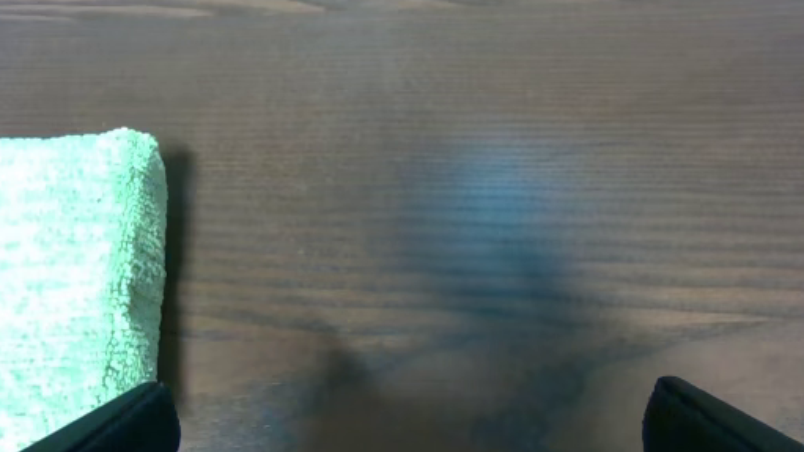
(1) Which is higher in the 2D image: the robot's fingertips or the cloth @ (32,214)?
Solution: The cloth @ (32,214) is higher in the 2D image.
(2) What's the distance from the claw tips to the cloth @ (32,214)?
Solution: About 14.7cm straight-line.
